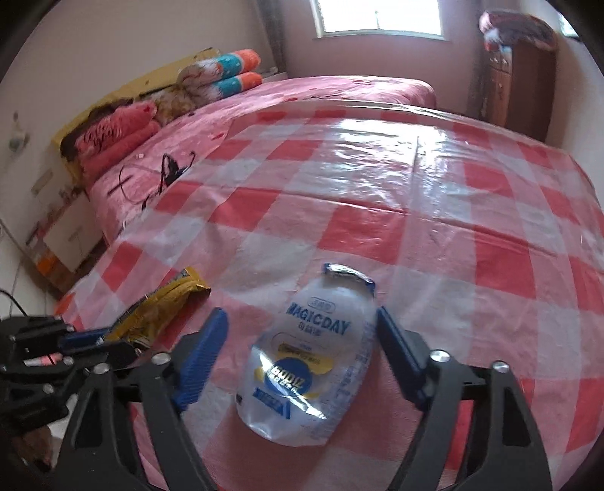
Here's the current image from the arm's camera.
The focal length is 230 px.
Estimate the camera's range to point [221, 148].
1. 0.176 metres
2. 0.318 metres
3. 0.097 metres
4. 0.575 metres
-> 2
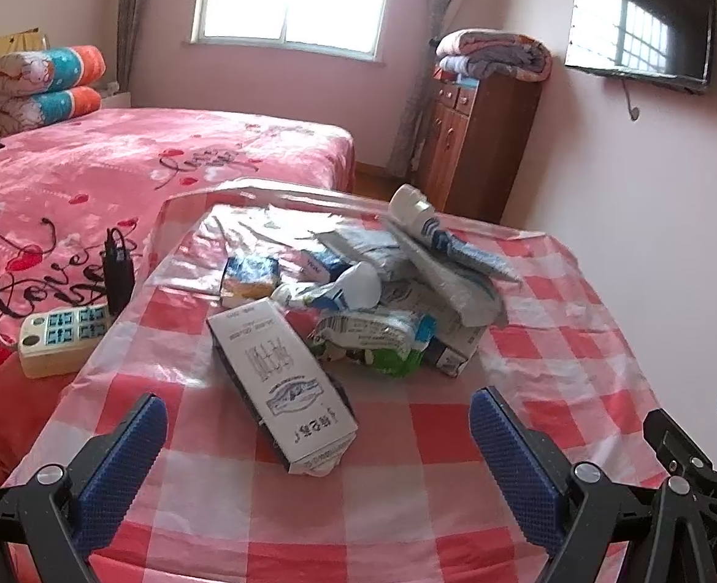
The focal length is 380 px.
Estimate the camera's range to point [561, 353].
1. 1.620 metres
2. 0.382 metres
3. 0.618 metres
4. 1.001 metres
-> 2
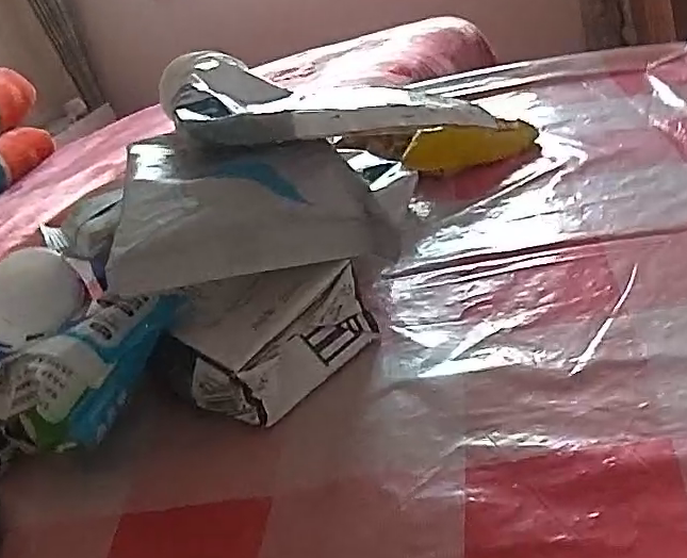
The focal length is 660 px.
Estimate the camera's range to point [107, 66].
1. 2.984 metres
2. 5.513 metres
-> 1
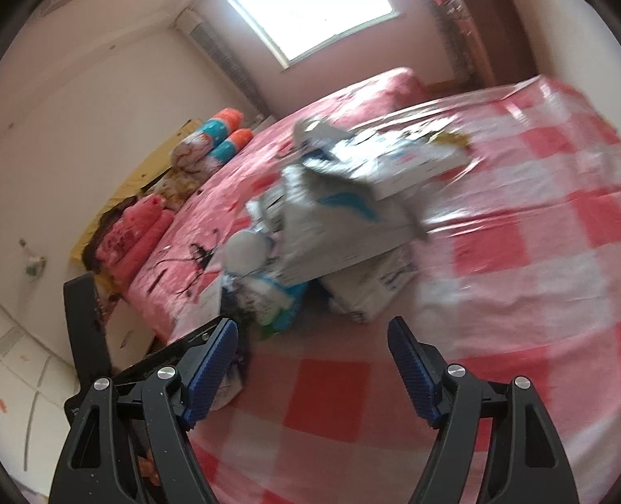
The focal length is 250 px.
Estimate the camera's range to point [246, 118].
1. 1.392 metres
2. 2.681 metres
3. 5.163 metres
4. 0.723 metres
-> 2
